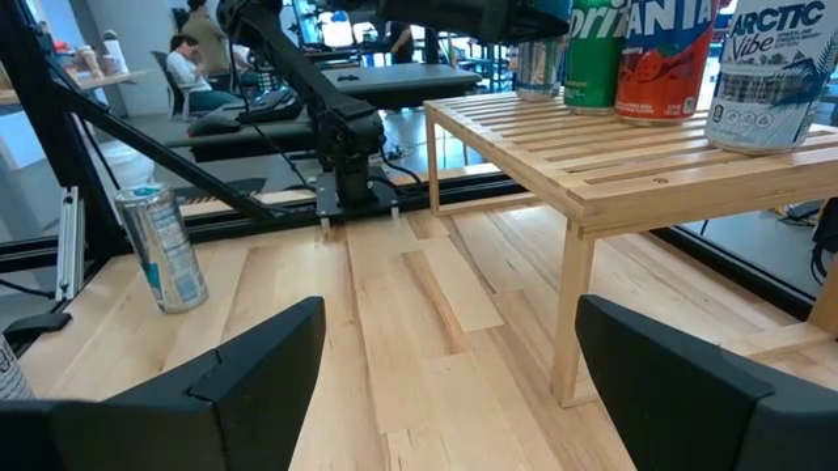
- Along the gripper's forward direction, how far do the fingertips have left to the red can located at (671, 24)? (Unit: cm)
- 26.9 cm
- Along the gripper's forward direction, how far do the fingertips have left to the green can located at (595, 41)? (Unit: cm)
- 33.9 cm
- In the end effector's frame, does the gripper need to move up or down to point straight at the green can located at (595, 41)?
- Up
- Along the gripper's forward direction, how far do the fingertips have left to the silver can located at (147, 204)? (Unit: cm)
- 29.6 cm
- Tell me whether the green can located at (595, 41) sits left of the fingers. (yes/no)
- No
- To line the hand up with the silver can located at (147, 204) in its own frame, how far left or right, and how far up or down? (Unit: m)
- Left 0.270 m / down 0.058 m
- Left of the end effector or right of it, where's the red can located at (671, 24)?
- Right
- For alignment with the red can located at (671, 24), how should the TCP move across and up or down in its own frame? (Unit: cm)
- Right 18.9 cm / up 9.7 cm
